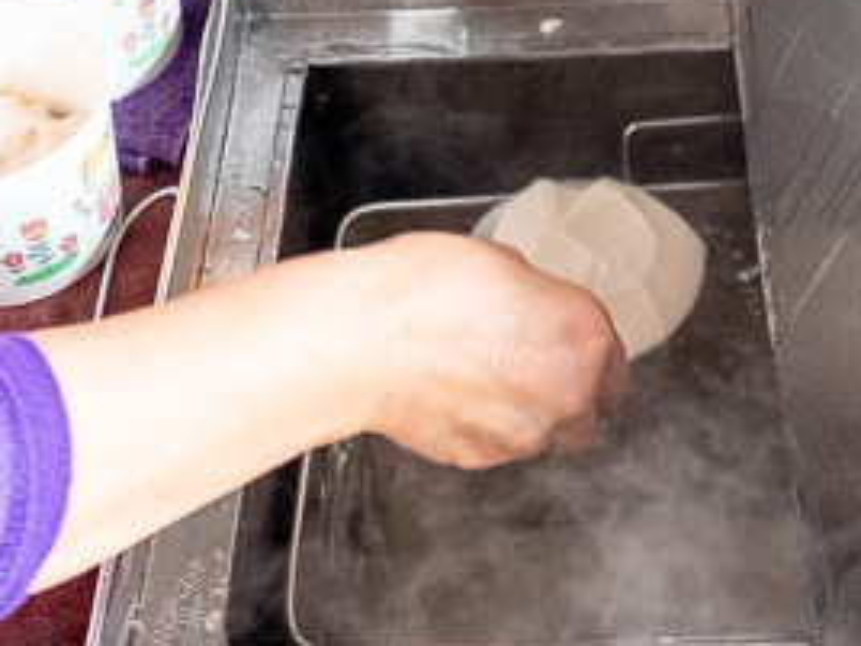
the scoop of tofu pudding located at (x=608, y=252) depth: 30 inches
